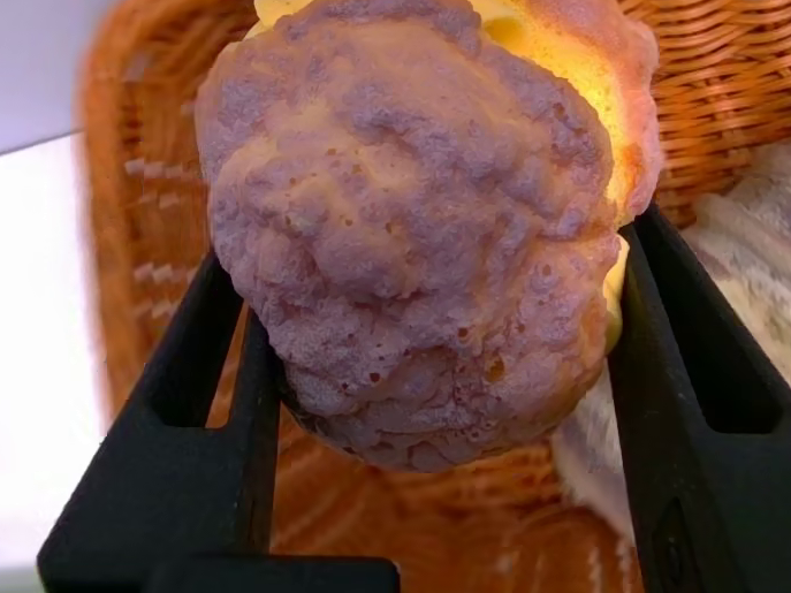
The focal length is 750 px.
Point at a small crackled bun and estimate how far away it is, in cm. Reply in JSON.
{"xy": [408, 165], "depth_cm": 8.9}
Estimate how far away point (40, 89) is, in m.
0.250
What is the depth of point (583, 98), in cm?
9.7
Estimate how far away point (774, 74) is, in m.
0.207
